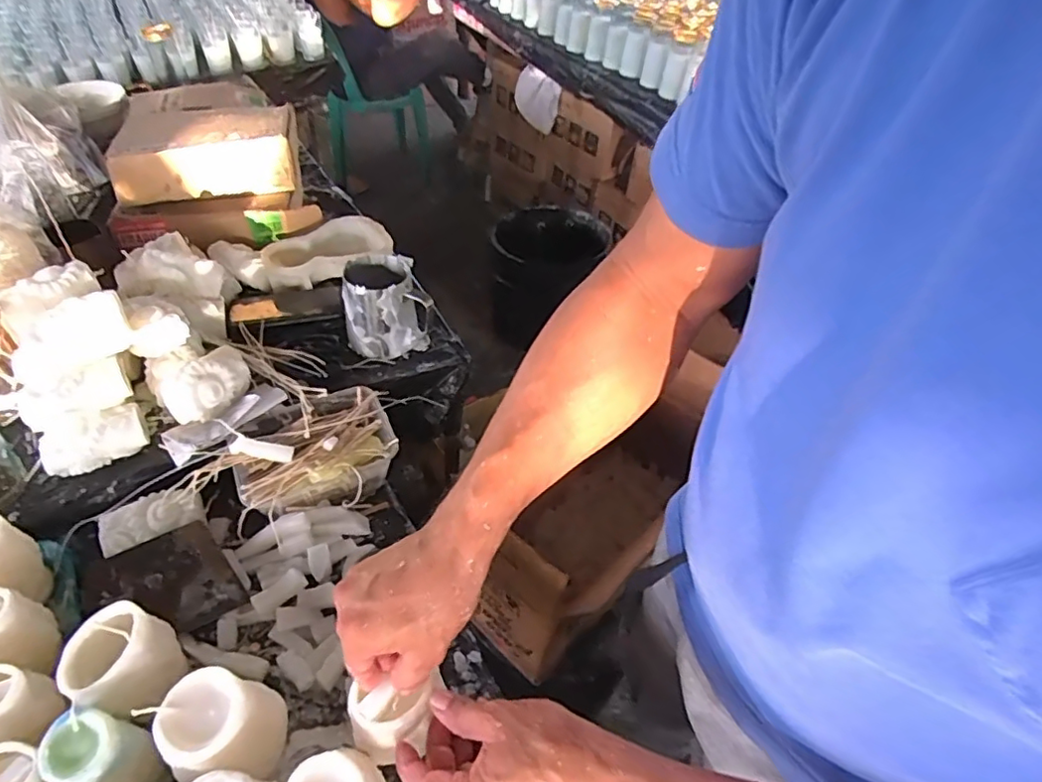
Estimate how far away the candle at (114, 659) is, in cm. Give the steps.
Edges: (155, 616), (75, 706)
Actual span ≈ 9.8 cm
Span in the image = √((155 − 75)² + (706 − 616)²) = 120 px
Focal length ≈ 590 px
Depth = focal length × actual span / span in the image = 590 × 9.8 / 120 = 48.2 cm
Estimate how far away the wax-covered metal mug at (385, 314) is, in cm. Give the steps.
Edges: (385, 255), (385, 361)
Actual span ≈ 13.3 cm
Span in the image = 361 − 255 = 106 px
Depth = focal length × actual span / span in the image = 590 × 13.3 / 106 = 74.0 cm
